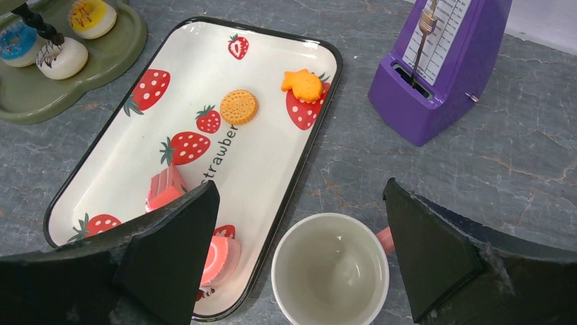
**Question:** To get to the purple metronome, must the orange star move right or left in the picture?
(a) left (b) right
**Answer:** b

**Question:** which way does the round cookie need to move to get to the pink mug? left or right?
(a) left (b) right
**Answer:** b

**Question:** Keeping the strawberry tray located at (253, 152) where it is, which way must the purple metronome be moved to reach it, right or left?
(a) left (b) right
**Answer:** a

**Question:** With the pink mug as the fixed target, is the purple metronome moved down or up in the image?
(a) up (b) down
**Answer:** b

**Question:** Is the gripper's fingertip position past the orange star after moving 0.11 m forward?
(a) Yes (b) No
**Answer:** b

